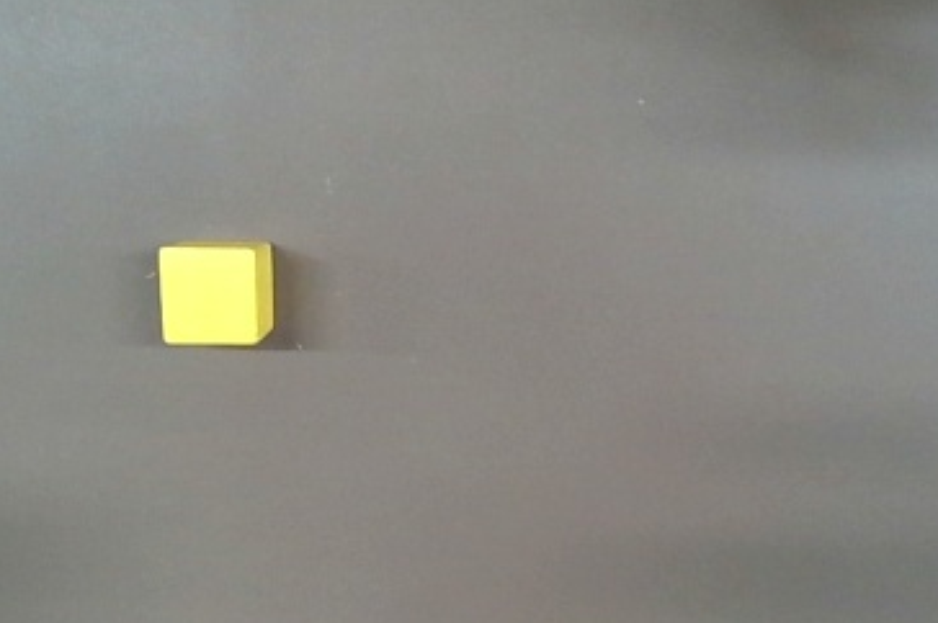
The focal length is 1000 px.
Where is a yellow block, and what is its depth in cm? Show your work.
Location: (212, 284)
Edge pixels: (161, 293), (271, 293)
Span in pixels = 271 − 161 = 110 px
True span ≈ 5.6 cm
Distance from the camera = focal length × true span / span in pixels = 1000 × 5.6 / 110 = 50.9 cm
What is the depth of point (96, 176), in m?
0.54
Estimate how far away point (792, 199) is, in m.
0.55
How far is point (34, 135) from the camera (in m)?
0.54
